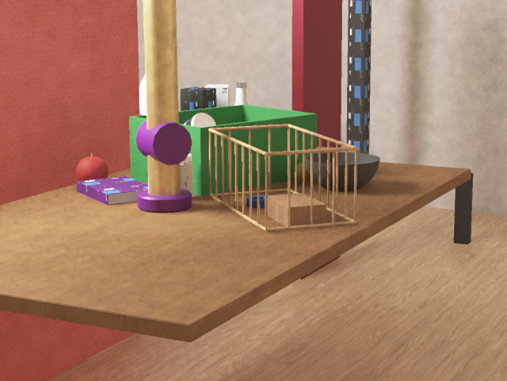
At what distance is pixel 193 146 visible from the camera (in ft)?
8.749

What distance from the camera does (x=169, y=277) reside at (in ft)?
6.400

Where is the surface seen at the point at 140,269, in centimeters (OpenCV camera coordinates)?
(-21.0, 14.6, 200.5)

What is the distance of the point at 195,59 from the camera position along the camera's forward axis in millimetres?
6188

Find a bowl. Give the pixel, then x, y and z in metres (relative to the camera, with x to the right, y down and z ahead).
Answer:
(362, 171), at (0.269, -0.046, 2.668)

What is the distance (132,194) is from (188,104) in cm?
59.2

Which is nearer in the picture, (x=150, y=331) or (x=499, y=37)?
(x=150, y=331)

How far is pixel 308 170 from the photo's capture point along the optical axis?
2.728 m

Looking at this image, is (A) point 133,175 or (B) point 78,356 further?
(B) point 78,356

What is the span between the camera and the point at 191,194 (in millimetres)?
2529

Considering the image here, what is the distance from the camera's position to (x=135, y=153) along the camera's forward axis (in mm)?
2861

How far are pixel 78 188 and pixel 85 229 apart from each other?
42.4 cm

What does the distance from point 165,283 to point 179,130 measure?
63.3cm

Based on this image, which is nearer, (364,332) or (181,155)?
(181,155)

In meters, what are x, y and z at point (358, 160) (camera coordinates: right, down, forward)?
(0.274, -0.078, 2.820)

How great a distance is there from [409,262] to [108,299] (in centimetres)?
281.6

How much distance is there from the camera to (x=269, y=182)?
2.696m

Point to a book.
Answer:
(112, 190)

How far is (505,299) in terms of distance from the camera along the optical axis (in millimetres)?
3964
